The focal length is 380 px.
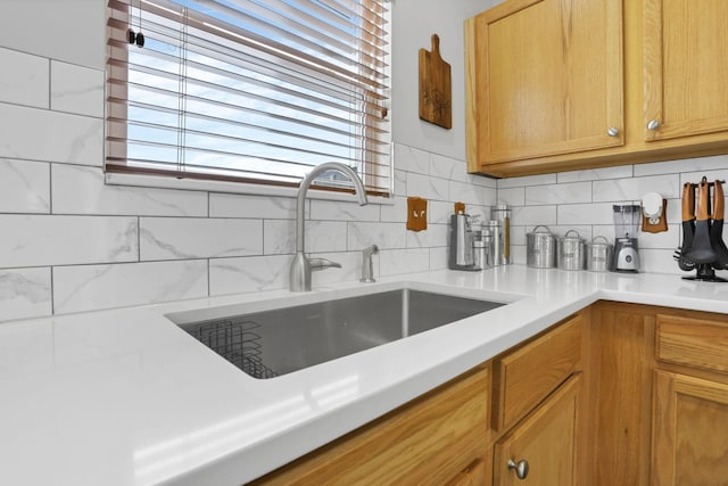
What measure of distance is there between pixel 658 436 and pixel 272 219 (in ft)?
4.21

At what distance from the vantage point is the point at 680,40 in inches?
50.3

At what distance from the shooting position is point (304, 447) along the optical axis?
1.17 feet

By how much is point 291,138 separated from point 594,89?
46.7 inches

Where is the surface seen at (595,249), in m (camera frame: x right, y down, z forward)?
(0.99, 0.03, 1.61)

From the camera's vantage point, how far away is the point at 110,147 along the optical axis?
2.76 ft

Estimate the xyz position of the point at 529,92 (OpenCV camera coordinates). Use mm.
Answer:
(720, -653, 1641)

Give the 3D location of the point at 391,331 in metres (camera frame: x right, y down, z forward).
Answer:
(0.09, 0.28, 1.21)

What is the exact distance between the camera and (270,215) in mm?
1081

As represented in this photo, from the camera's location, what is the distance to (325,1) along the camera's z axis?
1.26m

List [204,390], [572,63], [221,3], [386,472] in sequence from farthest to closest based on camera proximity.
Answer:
[572,63]
[221,3]
[386,472]
[204,390]

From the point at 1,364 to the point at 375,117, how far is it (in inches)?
48.9

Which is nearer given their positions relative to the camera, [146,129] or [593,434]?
[146,129]

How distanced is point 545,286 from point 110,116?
125cm

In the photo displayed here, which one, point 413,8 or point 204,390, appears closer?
point 204,390

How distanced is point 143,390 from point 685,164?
193 cm

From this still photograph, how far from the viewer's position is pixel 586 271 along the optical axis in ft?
5.36

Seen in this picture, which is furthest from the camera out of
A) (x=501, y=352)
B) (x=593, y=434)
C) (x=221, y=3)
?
(x=593, y=434)

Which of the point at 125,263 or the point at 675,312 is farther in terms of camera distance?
the point at 675,312

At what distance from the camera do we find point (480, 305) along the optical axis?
1100 millimetres

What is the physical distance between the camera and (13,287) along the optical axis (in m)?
0.72

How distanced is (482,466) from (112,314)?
2.58 ft

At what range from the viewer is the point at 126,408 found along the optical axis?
14.2 inches
